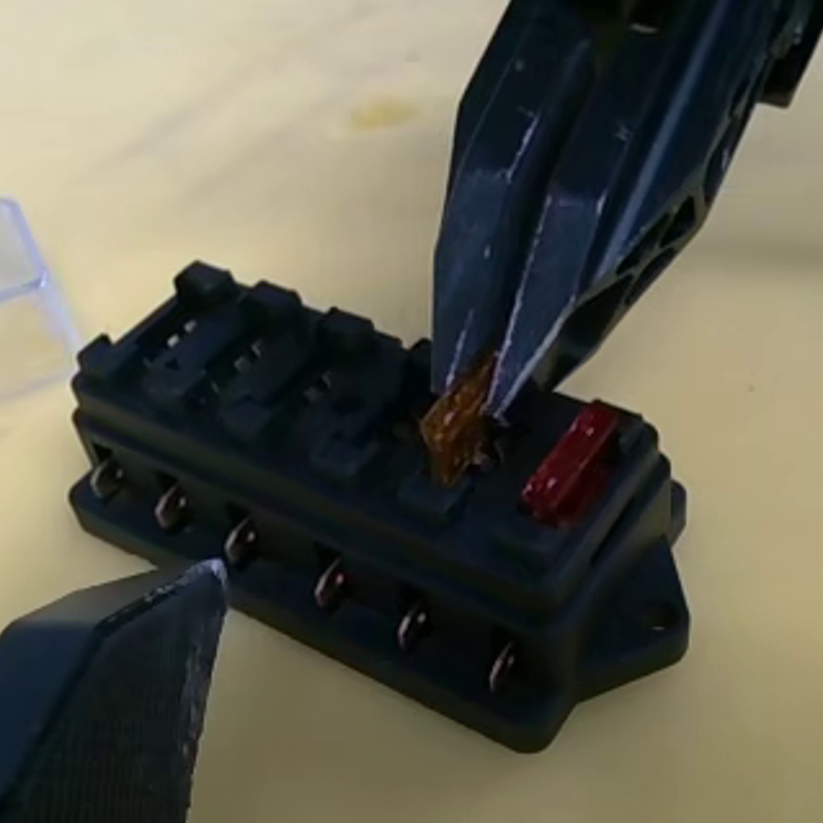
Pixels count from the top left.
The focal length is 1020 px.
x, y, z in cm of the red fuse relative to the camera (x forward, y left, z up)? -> (12.9, -1.2, 0.3)
